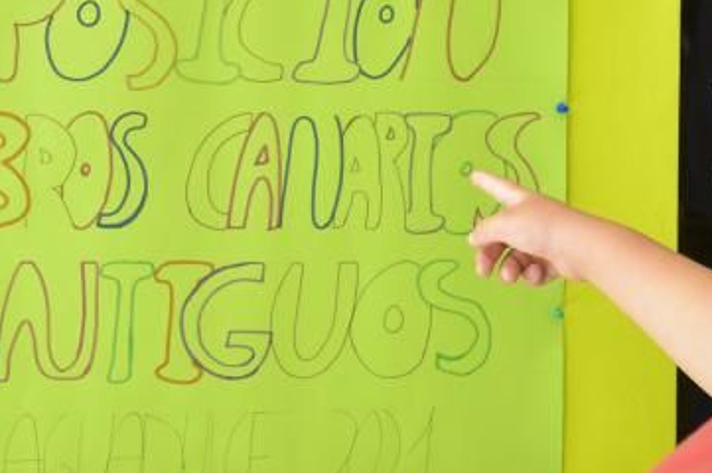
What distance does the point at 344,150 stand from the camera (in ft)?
4.27

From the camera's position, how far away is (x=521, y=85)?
132cm

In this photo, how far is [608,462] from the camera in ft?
4.50

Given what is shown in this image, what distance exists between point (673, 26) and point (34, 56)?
590 mm

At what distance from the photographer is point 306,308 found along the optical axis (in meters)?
1.32

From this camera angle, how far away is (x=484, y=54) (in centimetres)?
131

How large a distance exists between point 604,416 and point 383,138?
0.34 meters

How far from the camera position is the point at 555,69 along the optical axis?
1319 mm

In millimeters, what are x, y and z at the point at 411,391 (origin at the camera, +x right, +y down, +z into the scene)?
(51, 145, 1339)

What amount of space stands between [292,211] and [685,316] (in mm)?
377

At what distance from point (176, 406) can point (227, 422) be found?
0.16 ft

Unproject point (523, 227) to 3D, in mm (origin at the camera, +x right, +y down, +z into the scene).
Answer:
(141, -8, 1203)

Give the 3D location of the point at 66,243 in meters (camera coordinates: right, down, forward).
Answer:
(-0.26, 0.01, 1.28)

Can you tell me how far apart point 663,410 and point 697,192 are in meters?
0.40

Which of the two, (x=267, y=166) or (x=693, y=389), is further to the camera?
(x=693, y=389)

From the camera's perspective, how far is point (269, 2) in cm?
128

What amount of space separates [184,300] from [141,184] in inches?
4.5

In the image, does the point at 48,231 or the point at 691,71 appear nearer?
the point at 48,231

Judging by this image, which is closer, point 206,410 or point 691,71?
point 206,410

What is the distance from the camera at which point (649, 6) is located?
133cm

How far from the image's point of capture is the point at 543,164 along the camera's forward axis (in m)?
1.33
